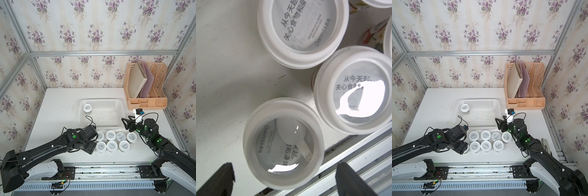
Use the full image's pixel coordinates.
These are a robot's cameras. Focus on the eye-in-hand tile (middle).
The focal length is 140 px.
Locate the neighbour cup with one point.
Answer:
(357, 91)

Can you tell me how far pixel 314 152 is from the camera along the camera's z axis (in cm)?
12.5

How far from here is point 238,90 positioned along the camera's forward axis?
0.585 feet

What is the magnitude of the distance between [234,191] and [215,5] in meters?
0.23

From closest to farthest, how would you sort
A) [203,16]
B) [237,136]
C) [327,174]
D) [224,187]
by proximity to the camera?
[224,187] → [203,16] → [237,136] → [327,174]

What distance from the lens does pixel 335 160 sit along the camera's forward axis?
0.22 meters

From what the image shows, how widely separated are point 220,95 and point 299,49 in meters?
0.12

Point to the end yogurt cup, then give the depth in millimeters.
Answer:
(283, 139), 125 millimeters

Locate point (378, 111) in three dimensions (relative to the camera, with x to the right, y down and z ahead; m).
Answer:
(0.072, 0.010, 0.129)

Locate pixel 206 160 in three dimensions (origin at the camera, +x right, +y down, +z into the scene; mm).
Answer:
(-119, 79, 192)

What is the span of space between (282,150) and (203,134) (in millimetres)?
123

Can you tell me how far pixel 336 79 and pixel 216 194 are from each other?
101 mm

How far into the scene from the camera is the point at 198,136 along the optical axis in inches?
7.24

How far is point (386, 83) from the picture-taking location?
0.408ft

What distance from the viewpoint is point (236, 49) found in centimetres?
16.8

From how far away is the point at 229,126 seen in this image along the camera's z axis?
18.6 cm

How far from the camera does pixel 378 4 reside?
0.12 meters

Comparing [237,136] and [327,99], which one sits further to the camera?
[237,136]

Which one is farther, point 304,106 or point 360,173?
point 360,173
